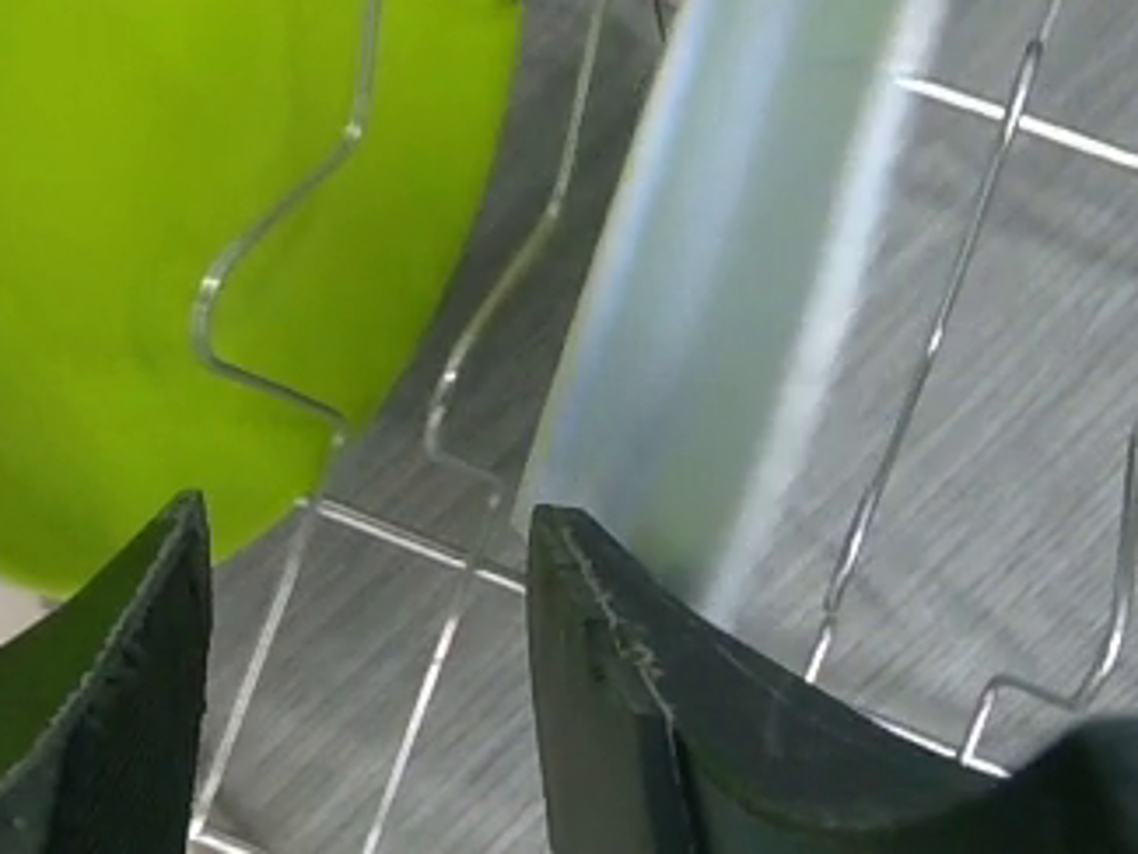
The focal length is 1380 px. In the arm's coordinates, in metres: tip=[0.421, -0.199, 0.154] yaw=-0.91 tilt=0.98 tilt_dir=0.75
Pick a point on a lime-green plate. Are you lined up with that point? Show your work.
Lime-green plate: at (85, 68)
Going straight down, the gripper lands at: (477, 512)
Error right in the picture ≈ -0.038 m
Error up in the picture ≈ 0.056 m
Picture right, in the arm's axes = (cos(yaw), sin(yaw)) = (cos(-0.91), sin(-0.91)) = (0.614, -0.790)
Picture up, in the arm's axes = (-sin(yaw), cos(yaw)) = (0.790, 0.614)
Move = error right · picture right + error up · picture up = -0.038 · (0.614, -0.790) + 0.056 · (0.790, 0.614) = (0.021, 0.064) m
New position = tip + move = (0.421, -0.199) + (0.021, 0.064) = (0.442, -0.135) m
Distance to move = √(0.021² + 0.064²) = 0.067 m
Lined up (within 0.02 m)? 0.067 ≥ 0.02, so no
